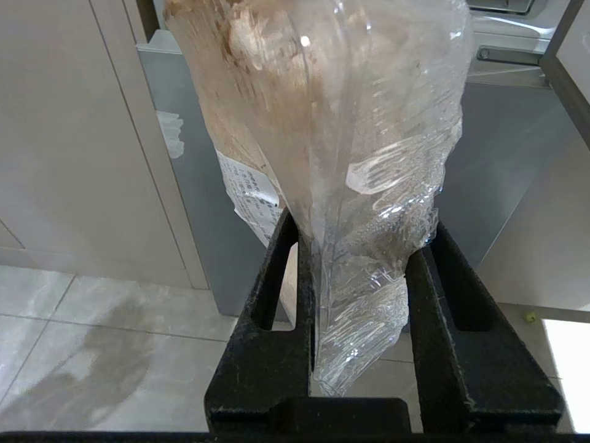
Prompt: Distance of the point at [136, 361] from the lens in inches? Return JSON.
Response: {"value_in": 41.0}

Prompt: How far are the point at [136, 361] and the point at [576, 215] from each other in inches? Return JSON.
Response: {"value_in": 41.6}

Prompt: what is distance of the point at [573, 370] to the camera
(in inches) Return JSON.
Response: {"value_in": 39.2}

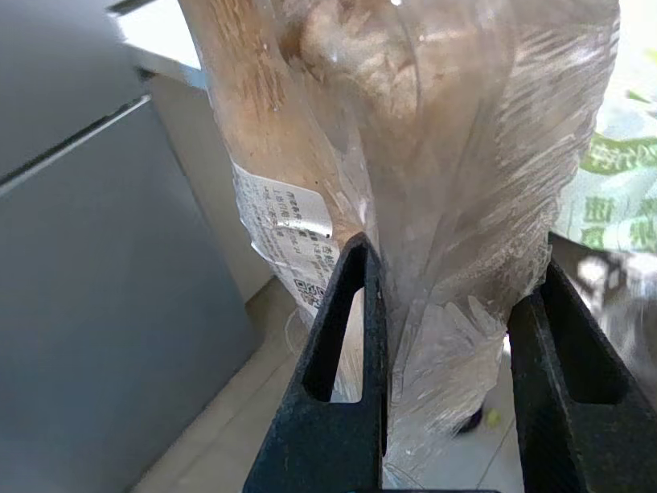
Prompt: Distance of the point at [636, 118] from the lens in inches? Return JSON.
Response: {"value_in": 15.4}

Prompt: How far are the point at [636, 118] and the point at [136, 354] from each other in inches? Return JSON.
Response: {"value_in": 39.0}

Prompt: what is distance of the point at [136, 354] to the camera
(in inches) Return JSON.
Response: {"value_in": 43.1}

